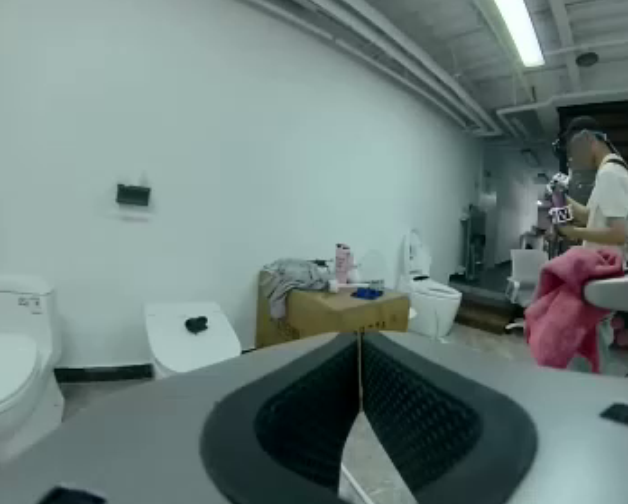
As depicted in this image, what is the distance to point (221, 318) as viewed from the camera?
1412 millimetres

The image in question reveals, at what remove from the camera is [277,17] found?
4.929ft

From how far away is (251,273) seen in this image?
1.818 meters

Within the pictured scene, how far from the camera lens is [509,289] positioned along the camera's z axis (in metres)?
2.402

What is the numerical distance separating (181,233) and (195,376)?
5.283ft

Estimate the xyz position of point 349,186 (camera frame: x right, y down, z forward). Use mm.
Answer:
(280, -527, 2151)

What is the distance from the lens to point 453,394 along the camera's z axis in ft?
0.209

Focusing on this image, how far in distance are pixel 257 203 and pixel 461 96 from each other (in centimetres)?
233.5

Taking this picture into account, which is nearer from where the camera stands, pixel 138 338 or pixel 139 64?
pixel 139 64

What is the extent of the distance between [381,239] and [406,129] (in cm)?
117.8

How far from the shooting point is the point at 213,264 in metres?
1.662

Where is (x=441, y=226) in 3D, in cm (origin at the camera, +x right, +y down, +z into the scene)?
(156.0, -27.8, 310.3)

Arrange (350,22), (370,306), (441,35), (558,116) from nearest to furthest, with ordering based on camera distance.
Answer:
(370,306) → (350,22) → (441,35) → (558,116)

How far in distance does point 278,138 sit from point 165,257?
102.3 centimetres

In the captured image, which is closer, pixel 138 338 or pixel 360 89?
pixel 138 338

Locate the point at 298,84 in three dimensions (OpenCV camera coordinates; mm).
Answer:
(-143, -1188, 1717)

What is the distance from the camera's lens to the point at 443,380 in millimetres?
72

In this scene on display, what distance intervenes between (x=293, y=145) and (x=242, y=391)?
189.2 cm

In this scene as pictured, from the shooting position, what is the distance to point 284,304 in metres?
1.515

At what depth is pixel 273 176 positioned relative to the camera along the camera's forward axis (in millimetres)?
1767

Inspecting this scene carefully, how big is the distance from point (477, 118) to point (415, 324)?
265.8cm

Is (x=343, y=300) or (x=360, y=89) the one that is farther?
(x=360, y=89)

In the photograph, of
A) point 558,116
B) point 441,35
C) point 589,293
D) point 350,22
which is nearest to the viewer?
point 589,293
